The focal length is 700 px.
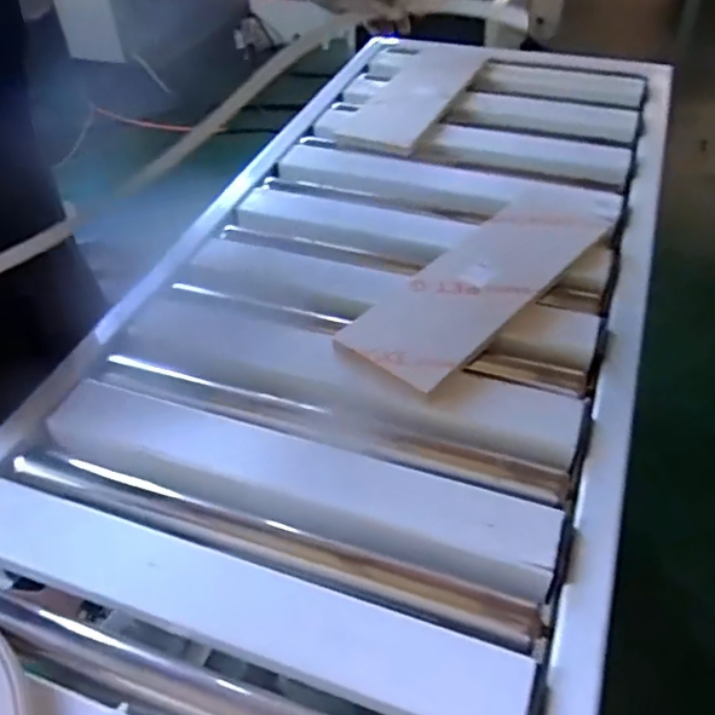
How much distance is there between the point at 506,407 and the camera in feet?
2.66

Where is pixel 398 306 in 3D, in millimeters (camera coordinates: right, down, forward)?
(56, -70, 957)

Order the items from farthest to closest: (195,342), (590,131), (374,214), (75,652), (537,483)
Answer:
(590,131) > (374,214) > (195,342) > (537,483) > (75,652)

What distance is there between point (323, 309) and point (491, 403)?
0.29 m

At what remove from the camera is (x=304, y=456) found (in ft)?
2.66

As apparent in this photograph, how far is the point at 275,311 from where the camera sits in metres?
0.98

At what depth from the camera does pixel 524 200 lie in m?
1.16

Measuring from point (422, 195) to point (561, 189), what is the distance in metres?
0.24

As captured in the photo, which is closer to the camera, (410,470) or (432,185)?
(410,470)

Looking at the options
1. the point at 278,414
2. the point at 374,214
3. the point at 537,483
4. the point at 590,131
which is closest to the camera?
the point at 537,483

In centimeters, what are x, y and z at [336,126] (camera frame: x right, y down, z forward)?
(-4.1, -46.1, 139.3)

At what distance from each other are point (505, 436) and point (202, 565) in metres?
0.36

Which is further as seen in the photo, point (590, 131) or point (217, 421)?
point (590, 131)

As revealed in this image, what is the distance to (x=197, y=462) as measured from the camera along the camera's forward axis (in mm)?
825

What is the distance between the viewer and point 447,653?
2.125 feet

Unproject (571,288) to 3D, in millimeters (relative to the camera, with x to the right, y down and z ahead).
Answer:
(316, -102, 1029)

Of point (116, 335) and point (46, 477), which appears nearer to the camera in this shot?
point (46, 477)

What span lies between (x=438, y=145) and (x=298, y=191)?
29.0 cm

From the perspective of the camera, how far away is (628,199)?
1.20 m

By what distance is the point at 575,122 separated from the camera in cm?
143.5

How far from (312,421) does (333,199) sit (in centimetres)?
53.4

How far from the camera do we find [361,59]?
172.1 cm

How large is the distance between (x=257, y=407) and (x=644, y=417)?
6.179 ft
